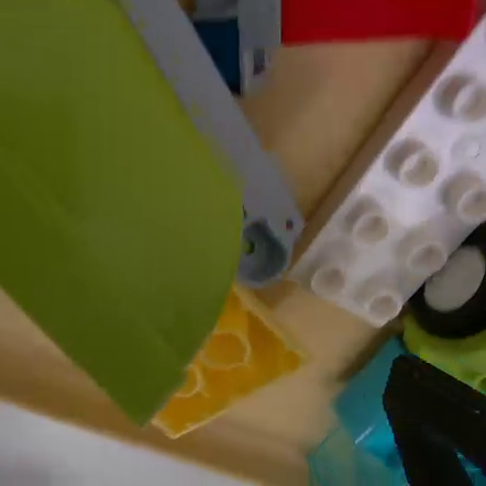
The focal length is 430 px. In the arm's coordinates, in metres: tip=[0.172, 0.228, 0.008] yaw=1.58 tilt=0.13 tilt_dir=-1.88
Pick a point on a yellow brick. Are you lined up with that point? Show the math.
Yellow brick: at (229, 367)
Spot straight below the gripper: (200, 291)
Offset right in the picture ≈ 0.010 m
Offset up in the picture ≈ -0.013 m
Picture right, in the arm's axes = (cos(yaw), sin(yaw)) = (cos(1.58), sin(1.58)) = (-0.009, 1.000)
Picture up, in the arm's axes = (-sin(yaw), cos(yaw)) = (-1.000, -0.009)
Move = offset right × picture right + offset up × picture up = 0.010 × (-0.009, 1.000) + (-0.013) × (-1.000, -0.009) = (0.013, 0.010) m
Target = tip + move = (0.172, 0.228) + (0.013, 0.010) = (0.185, 0.238) m
Distance to move = √(0.013² + 0.010²) = 0.016 m
Lined up (within 0.02 m)? 0.016 < 0.02, so yes
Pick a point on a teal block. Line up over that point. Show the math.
Teal block: at (361, 418)
Spot straight below the gripper: (200, 291)
Offset right in the picture ≈ 0.050 m
Offset up in the picture ≈ -0.035 m
Picture right, in the arm's axes = (cos(yaw), sin(yaw)) = (cos(1.58), sin(1.58)) = (-0.009, 1.000)
Picture up, in the arm's axes = (-sin(yaw), cos(yaw)) = (-1.000, -0.009)
Move = offset right × picture right + offset up × picture up = 0.050 × (-0.009, 1.000) + (-0.035) × (-1.000, -0.009) = (0.035, 0.050) m
Target = tip + move = (0.172, 0.228) + (0.035, 0.050) = (0.207, 0.278) m
Distance to move = √(0.035² + 0.050²) = 0.061 m
Already lined up (within 0.02 m)? 0.061 ≥ 0.02, so no
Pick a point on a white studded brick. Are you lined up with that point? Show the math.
White studded brick: at (416, 165)
Spot straight below the gripper: (200, 291)
Offset right in the picture ≈ 0.049 m
Offset up in the picture ≈ 0.044 m
Picture right, in the arm's axes = (cos(yaw), sin(yaw)) = (cos(1.58), sin(1.58)) = (-0.009, 1.000)
Picture up, in the arm's axes = (-sin(yaw), cos(yaw)) = (-1.000, -0.009)
Move = offset right × picture right + offset up × picture up = 0.049 × (-0.009, 1.000) + 0.044 × (-1.000, -0.009) = (-0.044, 0.049) m
Target = tip + move = (0.172, 0.228) + (-0.044, 0.049) = (0.128, 0.277) m
Distance to move = √((-0.044)² + 0.049²) = 0.066 m
Lined up (within 0.02 m)? 0.066 ≥ 0.02, so no
